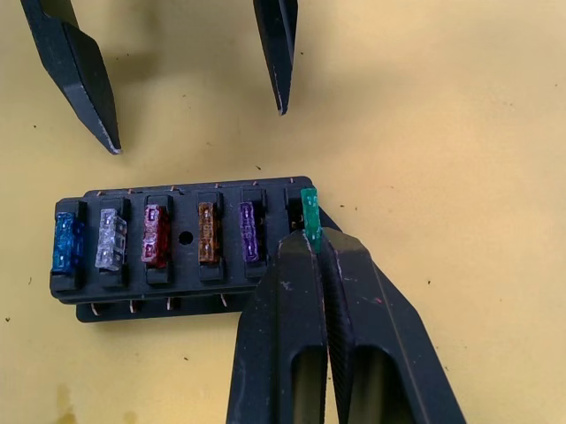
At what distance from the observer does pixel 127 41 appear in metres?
0.168

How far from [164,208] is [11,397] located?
0.092m

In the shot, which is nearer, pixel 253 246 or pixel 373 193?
pixel 253 246

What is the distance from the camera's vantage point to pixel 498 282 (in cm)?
13.8

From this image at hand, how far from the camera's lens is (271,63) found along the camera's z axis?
135 mm

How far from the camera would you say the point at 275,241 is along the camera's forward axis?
0.384 ft

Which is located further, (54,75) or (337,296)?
(54,75)

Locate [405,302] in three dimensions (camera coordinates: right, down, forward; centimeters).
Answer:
(2.4, 1.9, 6.8)

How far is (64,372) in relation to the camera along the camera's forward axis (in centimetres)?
12.8

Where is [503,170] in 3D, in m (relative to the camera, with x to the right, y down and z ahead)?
(0.099, -0.016, 0.153)

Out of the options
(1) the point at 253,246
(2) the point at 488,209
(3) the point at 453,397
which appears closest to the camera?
(3) the point at 453,397

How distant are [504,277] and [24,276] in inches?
7.65

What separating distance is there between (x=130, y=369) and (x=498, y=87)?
0.676 feet

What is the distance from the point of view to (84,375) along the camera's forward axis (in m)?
0.127

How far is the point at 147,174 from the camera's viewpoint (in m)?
0.150

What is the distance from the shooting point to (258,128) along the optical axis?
0.156m
